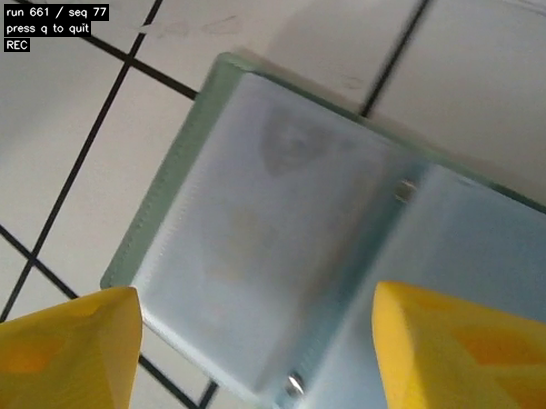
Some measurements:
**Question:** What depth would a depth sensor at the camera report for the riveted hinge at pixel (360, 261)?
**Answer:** 0.134 metres

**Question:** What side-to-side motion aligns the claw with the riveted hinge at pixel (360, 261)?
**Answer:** right 0.033 metres

